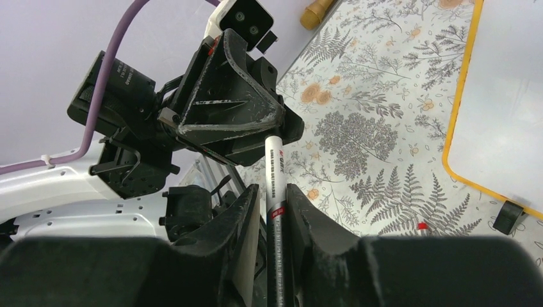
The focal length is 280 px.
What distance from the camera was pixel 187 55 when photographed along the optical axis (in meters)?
0.617

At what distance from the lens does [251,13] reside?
258 millimetres

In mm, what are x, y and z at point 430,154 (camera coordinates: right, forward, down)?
(192, 338, -3)

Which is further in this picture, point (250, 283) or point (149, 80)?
point (149, 80)

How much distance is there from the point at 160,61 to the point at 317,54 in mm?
341

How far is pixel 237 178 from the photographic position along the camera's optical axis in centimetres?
59.7

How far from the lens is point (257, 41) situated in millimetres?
275

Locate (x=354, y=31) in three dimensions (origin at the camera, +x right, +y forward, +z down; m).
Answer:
(0.156, 0.535, -0.244)

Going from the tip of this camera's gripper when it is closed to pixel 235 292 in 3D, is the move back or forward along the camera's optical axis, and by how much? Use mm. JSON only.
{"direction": "back", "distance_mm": 77}

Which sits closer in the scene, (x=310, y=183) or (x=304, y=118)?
(x=310, y=183)

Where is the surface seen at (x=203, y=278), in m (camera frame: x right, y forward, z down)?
(-0.013, 0.050, 0.022)

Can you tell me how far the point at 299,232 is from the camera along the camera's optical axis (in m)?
0.088

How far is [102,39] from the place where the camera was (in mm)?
536

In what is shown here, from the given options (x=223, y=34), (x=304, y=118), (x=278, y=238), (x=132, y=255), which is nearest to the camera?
(x=132, y=255)

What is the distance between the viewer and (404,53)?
1.407 ft

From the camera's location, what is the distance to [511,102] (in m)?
0.220

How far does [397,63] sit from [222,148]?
34.5cm

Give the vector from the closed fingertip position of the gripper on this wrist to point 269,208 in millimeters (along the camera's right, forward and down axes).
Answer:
(-1, -20, 6)

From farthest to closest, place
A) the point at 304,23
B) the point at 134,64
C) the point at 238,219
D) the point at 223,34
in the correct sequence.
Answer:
the point at 304,23
the point at 134,64
the point at 223,34
the point at 238,219

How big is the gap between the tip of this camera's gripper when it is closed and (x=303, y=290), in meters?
0.072

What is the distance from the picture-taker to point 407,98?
1.285 feet

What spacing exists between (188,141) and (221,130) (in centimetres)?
4.4

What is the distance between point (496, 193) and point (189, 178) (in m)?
0.658

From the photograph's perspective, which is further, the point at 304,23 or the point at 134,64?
the point at 304,23

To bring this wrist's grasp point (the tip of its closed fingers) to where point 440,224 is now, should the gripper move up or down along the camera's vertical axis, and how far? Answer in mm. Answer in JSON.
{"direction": "down", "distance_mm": 56}

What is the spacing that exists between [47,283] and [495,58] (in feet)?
0.957
